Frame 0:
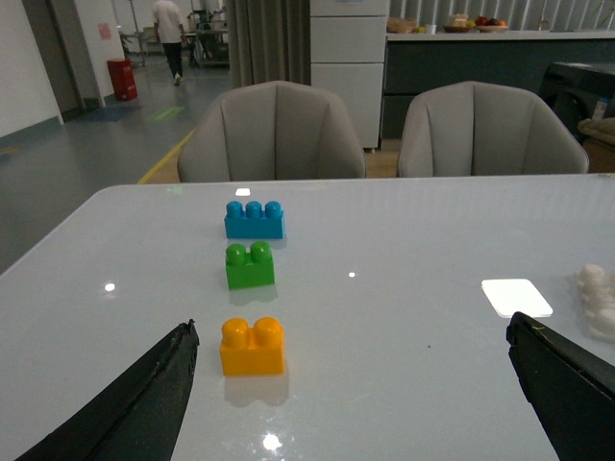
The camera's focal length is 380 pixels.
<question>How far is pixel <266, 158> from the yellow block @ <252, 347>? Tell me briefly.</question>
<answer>The distance is about 74.8 cm.</answer>
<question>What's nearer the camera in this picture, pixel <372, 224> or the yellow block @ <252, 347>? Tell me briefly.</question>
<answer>The yellow block @ <252, 347> is closer to the camera.</answer>
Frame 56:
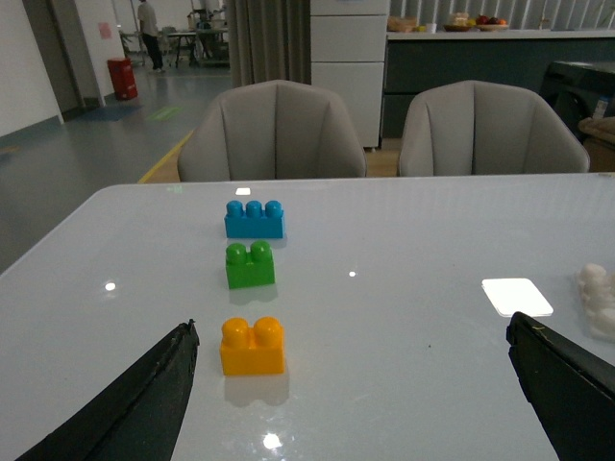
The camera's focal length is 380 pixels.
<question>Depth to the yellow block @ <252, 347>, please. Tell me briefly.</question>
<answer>The yellow block @ <252, 347> sits about 37.8 cm away.</answer>
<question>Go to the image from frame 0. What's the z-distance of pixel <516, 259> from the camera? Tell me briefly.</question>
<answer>Approximately 57.7 cm.</answer>
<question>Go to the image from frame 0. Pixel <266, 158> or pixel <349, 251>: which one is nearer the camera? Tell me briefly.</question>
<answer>Pixel <349, 251> sits closer.</answer>
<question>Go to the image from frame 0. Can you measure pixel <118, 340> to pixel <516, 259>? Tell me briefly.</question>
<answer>My estimate is 56.2 cm.</answer>
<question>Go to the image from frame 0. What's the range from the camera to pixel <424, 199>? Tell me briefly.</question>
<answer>Roughly 77.9 cm.</answer>
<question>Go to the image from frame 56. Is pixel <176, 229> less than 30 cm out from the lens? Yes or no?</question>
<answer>No</answer>
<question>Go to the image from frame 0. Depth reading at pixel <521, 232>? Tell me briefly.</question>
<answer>It's 65.5 cm away.</answer>
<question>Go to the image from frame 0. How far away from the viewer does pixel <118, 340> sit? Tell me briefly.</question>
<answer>About 45.3 cm from the camera.</answer>
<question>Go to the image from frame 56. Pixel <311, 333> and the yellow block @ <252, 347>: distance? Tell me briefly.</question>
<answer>Approximately 9.6 cm.</answer>
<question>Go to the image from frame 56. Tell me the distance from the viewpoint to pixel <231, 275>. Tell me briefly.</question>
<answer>The camera is 51.6 cm from pixel <231, 275>.</answer>
